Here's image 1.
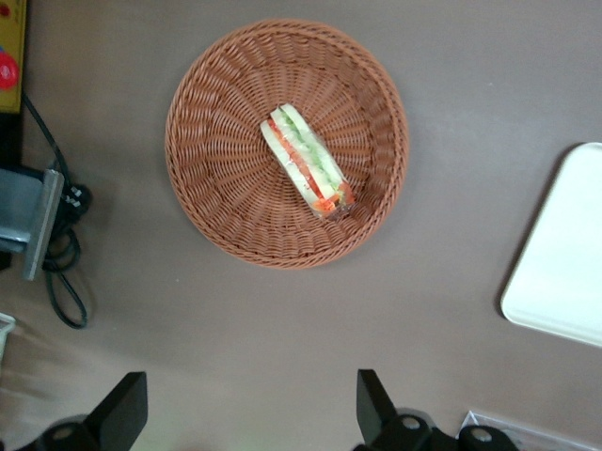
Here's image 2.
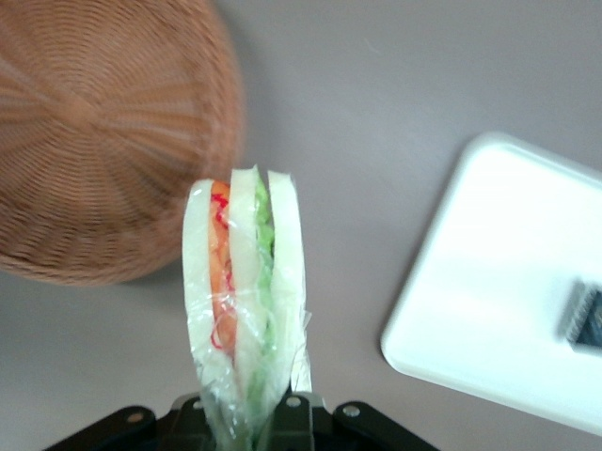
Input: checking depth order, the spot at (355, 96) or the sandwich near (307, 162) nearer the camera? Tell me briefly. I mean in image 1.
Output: The sandwich near (307, 162), I think.
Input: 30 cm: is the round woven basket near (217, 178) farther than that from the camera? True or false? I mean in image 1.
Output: true
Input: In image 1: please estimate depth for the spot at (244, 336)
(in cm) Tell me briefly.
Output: 56.4 cm from the camera.
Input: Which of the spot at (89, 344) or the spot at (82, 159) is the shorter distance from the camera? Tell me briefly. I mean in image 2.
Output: It's the spot at (82, 159).
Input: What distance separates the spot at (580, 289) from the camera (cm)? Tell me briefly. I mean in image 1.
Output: I'd say 51.8 cm.
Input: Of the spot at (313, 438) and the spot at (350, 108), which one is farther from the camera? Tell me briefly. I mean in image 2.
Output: The spot at (350, 108) sits farther back.
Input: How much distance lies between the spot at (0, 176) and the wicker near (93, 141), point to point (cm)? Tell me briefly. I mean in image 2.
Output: It's about 9.2 cm.
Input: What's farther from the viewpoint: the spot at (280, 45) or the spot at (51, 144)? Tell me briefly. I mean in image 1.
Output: The spot at (51, 144).
